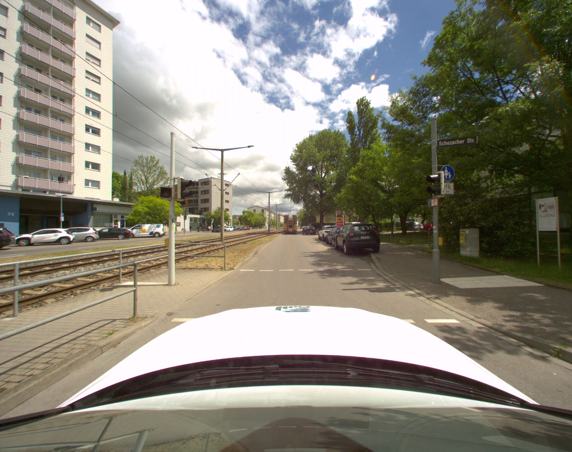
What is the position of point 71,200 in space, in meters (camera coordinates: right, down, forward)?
(-28.66, -3.06, 28.05)

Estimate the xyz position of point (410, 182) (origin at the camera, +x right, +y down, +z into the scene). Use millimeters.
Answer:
(5733, -1959, 10154)

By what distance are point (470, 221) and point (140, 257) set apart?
15744 millimetres

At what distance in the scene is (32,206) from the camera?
2555 cm

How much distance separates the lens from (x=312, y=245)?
54.9ft

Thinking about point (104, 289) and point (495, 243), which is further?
point (495, 243)

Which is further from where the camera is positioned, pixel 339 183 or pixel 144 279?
pixel 339 183

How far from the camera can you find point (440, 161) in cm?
880

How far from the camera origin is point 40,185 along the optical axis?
91.4 ft

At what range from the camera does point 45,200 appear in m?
26.4

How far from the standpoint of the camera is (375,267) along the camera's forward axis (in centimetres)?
784

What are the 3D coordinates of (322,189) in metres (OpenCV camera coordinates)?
(6.92, -7.41, 45.66)

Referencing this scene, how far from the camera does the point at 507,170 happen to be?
30.1ft

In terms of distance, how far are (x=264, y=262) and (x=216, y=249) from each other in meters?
6.49

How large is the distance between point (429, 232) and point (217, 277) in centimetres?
1259

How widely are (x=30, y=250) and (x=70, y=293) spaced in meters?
17.4

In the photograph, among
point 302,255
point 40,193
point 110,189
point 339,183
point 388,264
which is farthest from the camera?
point 339,183

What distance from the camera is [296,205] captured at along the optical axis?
144 ft

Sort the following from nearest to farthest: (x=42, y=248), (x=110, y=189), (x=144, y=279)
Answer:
(x=144, y=279) < (x=42, y=248) < (x=110, y=189)

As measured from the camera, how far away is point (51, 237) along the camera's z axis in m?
19.7

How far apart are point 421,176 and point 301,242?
11.8 m

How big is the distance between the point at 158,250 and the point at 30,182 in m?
26.5

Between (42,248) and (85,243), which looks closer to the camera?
(42,248)
